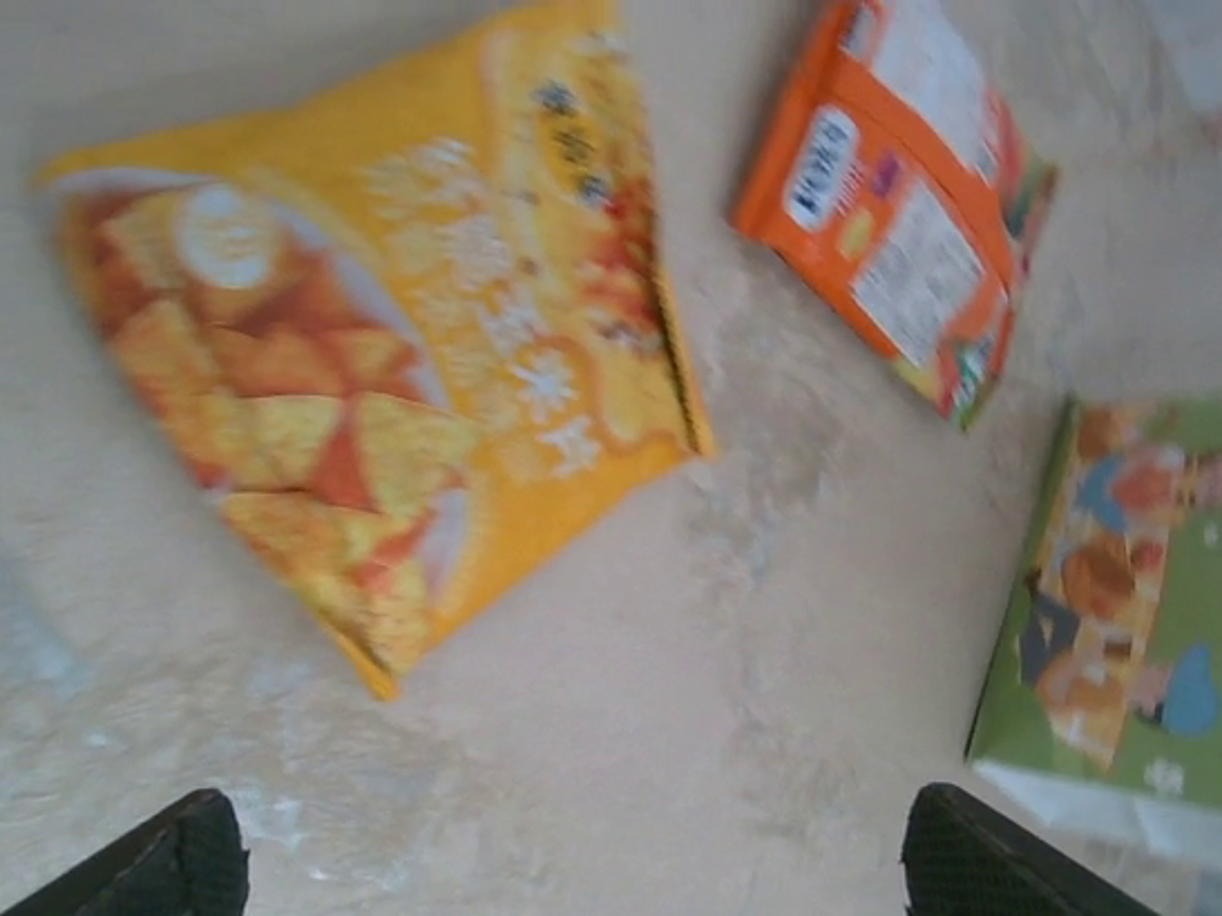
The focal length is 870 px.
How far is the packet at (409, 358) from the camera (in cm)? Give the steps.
Physical size ≈ 12.4 cm
Edges: (325, 94), (488, 603)
Size in pixels = √((488 − 325)² + (603 − 94)²) = 534 px
Depth = focal length × physical size ÷ size in pixels = 870 × 12.4 ÷ 534 = 20.2 cm
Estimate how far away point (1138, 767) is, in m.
0.355
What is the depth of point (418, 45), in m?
0.221
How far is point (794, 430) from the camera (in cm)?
32.0
